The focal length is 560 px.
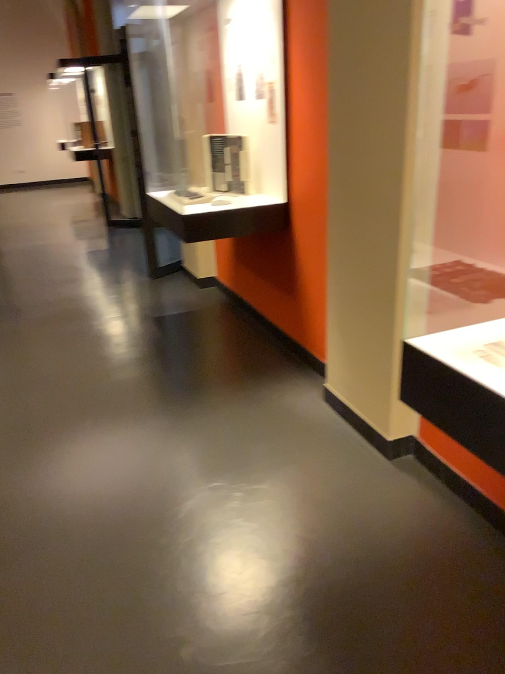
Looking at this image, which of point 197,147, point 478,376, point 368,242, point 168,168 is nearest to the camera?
point 478,376

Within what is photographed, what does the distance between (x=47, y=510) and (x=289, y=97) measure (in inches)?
85.3

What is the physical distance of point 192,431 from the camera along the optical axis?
2586mm

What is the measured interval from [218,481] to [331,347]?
75 centimetres

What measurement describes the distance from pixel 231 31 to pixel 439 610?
117 inches

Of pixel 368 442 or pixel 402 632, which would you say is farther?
pixel 368 442

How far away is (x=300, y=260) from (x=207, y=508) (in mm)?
1378

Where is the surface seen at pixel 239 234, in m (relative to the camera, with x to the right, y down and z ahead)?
(-0.07, -0.53, 3.08)

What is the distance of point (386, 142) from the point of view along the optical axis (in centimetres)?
190

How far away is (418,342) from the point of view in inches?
46.8

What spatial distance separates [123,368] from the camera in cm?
326

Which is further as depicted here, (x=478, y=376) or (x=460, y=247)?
(x=460, y=247)

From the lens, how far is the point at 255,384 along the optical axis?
9.79 feet

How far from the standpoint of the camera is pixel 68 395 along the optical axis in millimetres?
2986

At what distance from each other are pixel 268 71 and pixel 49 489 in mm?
2259

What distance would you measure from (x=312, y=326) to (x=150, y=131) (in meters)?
2.68

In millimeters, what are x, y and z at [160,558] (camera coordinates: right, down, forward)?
(-303, 760, 1851)

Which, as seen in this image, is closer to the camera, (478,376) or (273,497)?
(478,376)

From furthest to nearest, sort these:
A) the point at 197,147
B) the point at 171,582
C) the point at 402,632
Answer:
1. the point at 197,147
2. the point at 171,582
3. the point at 402,632

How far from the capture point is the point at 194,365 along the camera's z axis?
3.25m

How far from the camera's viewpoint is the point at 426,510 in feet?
6.58

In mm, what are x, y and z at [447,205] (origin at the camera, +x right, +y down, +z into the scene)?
(629, -399, 1787)

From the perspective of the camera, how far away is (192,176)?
364 centimetres
